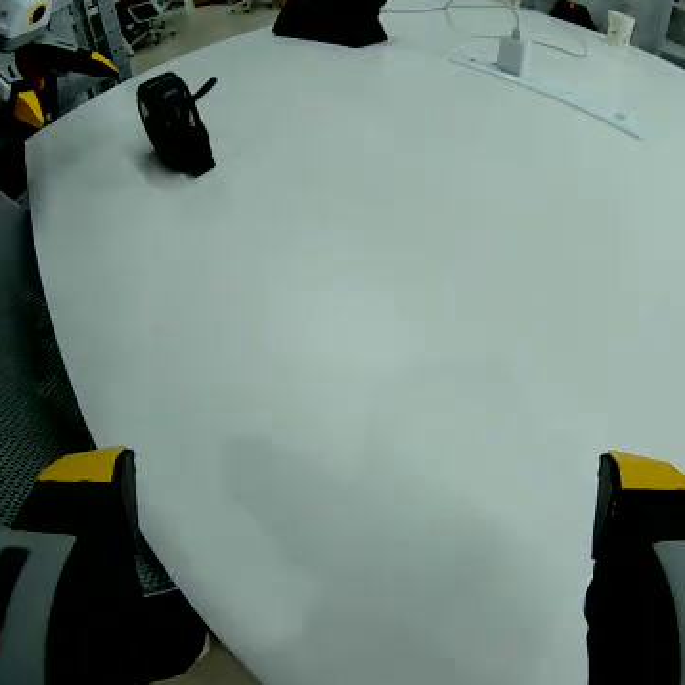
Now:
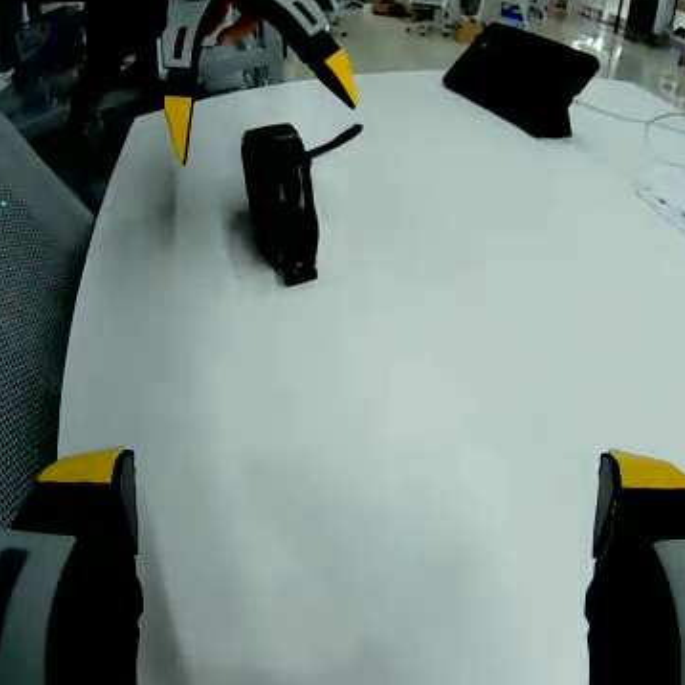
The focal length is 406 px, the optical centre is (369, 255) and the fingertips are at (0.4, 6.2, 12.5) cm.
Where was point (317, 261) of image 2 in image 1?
[213, 158]
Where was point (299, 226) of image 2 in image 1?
[195, 137]
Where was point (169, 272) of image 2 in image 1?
[103, 204]
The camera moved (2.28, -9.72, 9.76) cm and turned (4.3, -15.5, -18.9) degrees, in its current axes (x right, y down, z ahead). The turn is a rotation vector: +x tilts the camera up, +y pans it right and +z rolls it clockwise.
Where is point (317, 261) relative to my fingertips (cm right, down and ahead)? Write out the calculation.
In image 1: (213, 158)
Lens distortion: too large to triangulate
Depth by eye ≈ 29.5 cm
Right of the camera = (x - centre x) × depth / focal length = (317 - 369) × 29.5 / 406 = -3.8 cm
Down from the camera = (y - centre y) × depth / focal length = (261 - 255) × 29.5 / 406 = 0.4 cm
Offset = (right, down, depth) - fingertips = (-3.8, 0.4, 29.5) - (0.4, 6.2, 12.5) = (-4.2, -5.8, 17.0) cm
Would closing now pinch that exact spot? no
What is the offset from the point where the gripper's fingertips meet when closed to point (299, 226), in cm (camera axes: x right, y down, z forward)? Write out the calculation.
In image 1: (195, 137)
Lens distortion: too large to triangulate
Depth by eye ≈ 28.1 cm
Right of the camera = (x - centre x) × depth / focal length = (299 - 369) × 28.1 / 406 = -4.8 cm
Down from the camera = (y - centre y) × depth / focal length = (226 - 255) × 28.1 / 406 = -2.0 cm
Offset = (right, down, depth) - fingertips = (-4.8, -2.0, 28.1) - (0.4, 6.2, 12.5) = (-5.2, -8.2, 15.6) cm
Would closing now pinch that exact spot? no
